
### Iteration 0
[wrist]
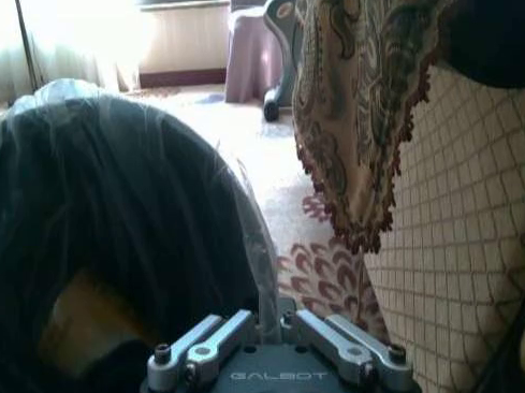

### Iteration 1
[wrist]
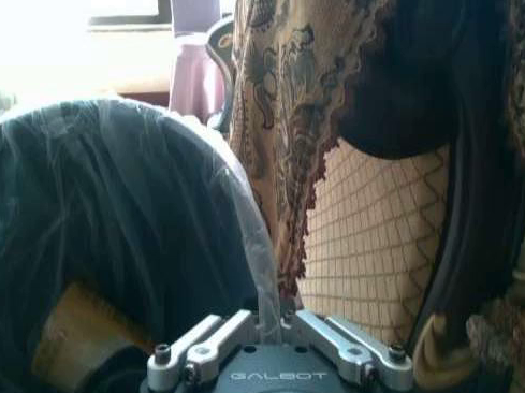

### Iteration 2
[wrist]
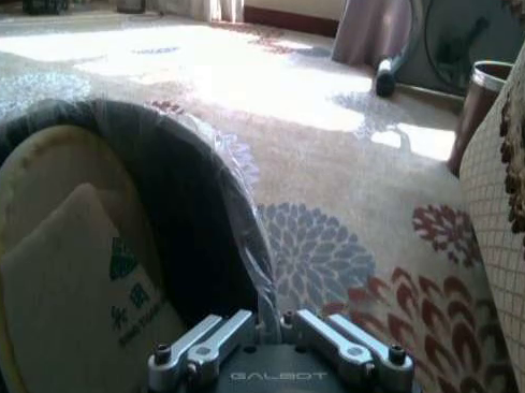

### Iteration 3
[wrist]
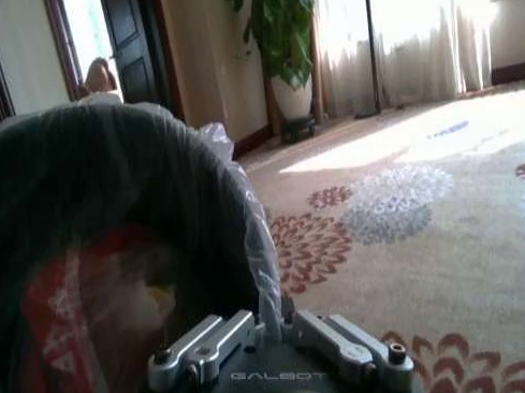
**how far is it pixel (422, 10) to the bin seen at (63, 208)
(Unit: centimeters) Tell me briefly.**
Around 298.4 centimetres.

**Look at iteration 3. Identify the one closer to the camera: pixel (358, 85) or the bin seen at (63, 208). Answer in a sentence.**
That's the bin seen at (63, 208).

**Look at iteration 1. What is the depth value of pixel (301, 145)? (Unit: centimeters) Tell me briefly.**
About 33.3 centimetres.

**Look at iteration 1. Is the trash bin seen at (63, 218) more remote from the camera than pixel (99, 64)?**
no

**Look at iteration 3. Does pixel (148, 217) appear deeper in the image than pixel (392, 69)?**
no

